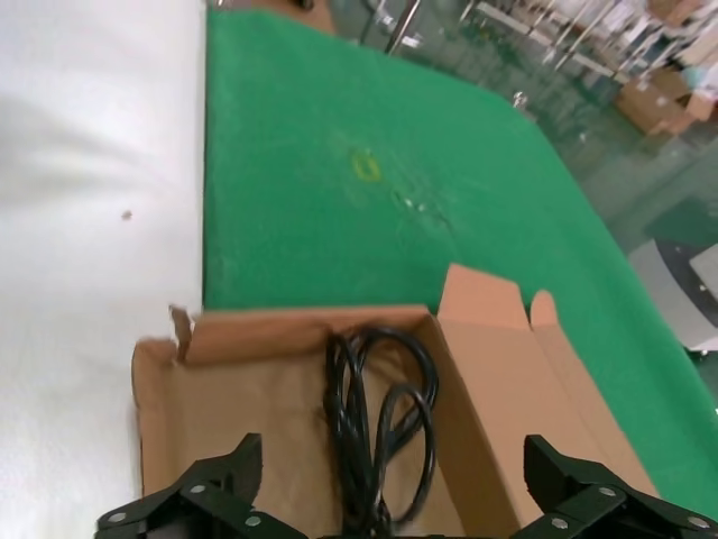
- further back: point column 339, row 267 or the box floor at column 248, row 393: point column 339, row 267
- further back: point column 660, row 243 or point column 22, row 502: point column 660, row 243
- further back: point column 46, row 272 or point column 655, row 195: point column 655, row 195
- point column 11, row 395 camera distance: 241 mm
- point column 201, row 371 camera distance: 282 mm
- distance the box floor at column 248, row 393 to point column 201, row 371: 34 mm
- point column 22, row 502 to point column 339, row 267 dist: 262 mm
- point column 660, row 243 to point column 46, row 272 straight line: 2356 mm
